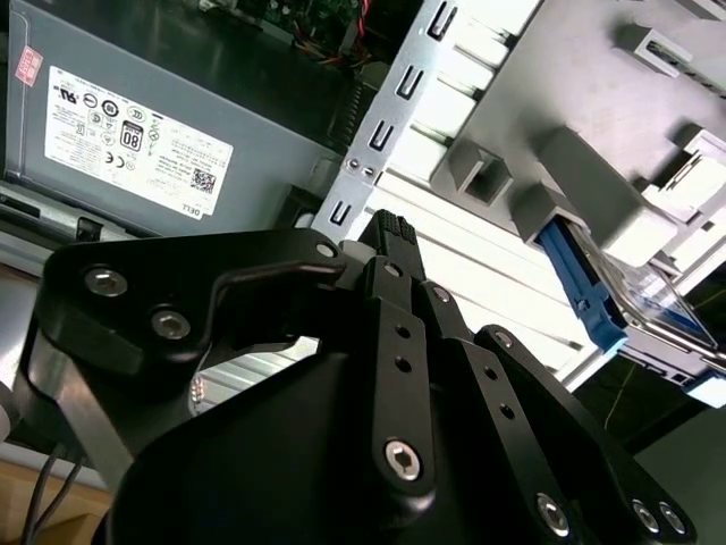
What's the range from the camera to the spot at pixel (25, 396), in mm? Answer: The depth is 79 mm.
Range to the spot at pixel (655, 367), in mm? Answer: About 258 mm from the camera.
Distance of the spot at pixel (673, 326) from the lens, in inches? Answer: Around 10.4 in.
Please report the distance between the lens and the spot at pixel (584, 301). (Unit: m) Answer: Close to 0.268 m.
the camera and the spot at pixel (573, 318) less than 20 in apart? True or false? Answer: True.
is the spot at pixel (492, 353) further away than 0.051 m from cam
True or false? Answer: True.
